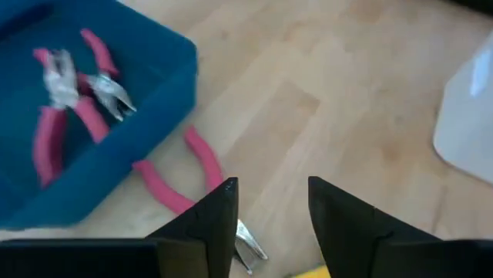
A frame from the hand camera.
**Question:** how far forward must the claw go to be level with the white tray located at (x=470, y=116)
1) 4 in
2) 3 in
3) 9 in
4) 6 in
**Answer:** 1) 4 in

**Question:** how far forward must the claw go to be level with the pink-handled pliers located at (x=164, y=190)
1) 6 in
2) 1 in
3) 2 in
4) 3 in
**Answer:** 4) 3 in

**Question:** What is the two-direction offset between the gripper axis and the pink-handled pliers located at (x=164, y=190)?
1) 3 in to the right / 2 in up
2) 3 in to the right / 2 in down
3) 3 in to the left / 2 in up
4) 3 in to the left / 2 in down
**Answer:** 4) 3 in to the left / 2 in down

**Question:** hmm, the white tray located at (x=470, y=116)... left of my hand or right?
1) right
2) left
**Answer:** 1) right

